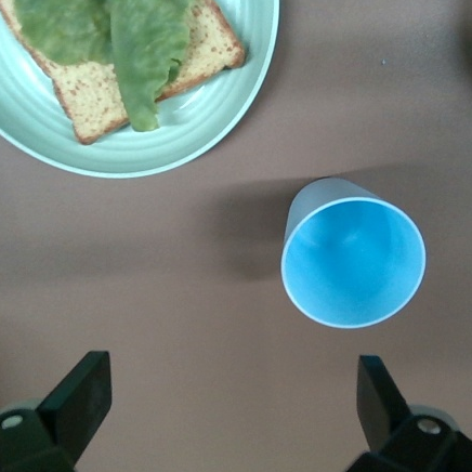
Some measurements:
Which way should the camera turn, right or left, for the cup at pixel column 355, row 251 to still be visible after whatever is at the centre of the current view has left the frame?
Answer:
right
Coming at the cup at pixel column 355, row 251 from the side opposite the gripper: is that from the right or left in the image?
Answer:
right
